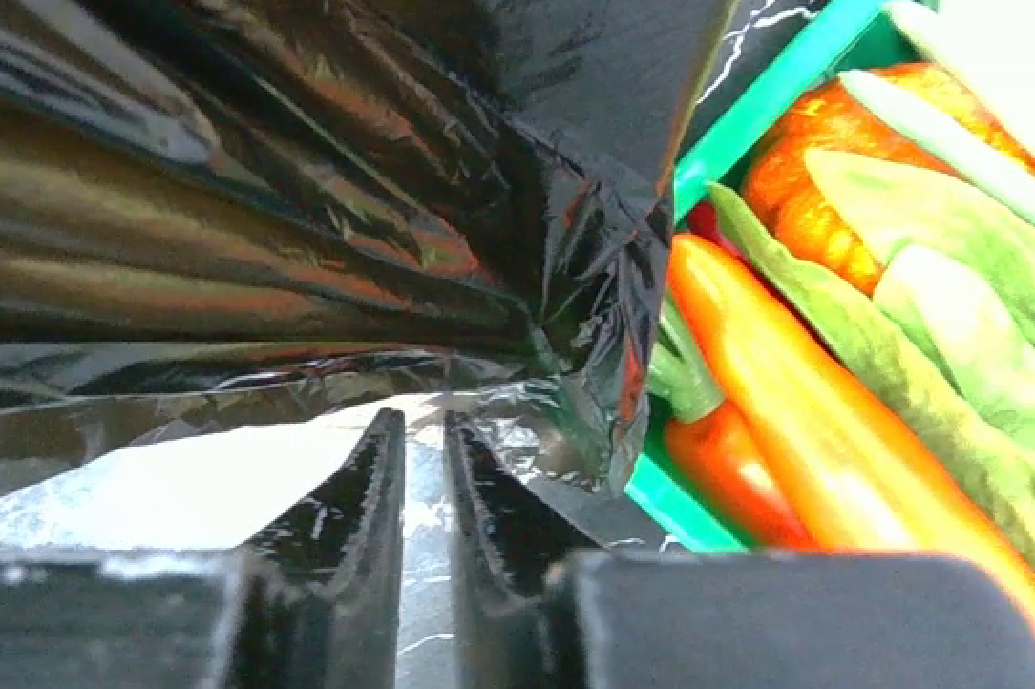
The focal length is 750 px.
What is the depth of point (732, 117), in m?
0.20
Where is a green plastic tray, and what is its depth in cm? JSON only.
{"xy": [850, 35], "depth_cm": 19.8}
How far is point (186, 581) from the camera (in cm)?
3.4
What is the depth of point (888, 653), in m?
0.03
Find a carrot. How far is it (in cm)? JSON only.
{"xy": [867, 487], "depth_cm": 19.7}
